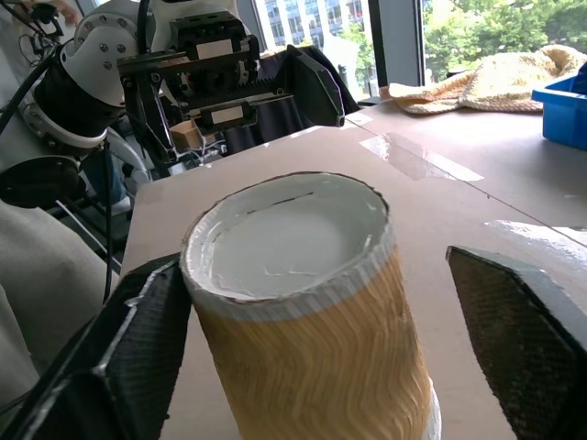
| the cup located at (303,302) camera distance | 6.6cm |
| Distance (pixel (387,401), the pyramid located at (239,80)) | no pyramid in this image |
